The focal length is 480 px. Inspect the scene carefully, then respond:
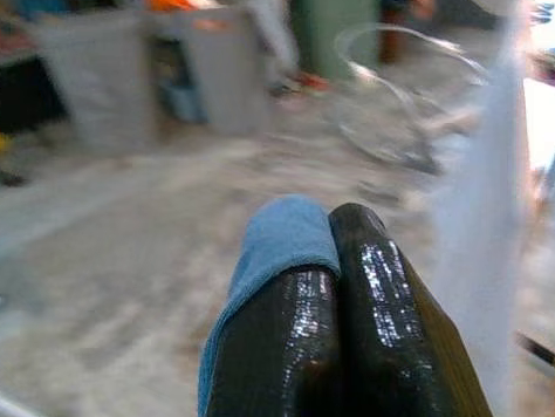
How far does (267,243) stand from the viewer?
0.08 metres

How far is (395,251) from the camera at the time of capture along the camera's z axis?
0.08 metres

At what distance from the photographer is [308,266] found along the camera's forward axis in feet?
0.23

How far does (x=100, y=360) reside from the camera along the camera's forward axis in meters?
1.07

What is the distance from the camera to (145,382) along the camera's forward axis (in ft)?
3.31

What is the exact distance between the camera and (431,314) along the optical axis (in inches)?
2.54

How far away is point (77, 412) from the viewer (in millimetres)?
972
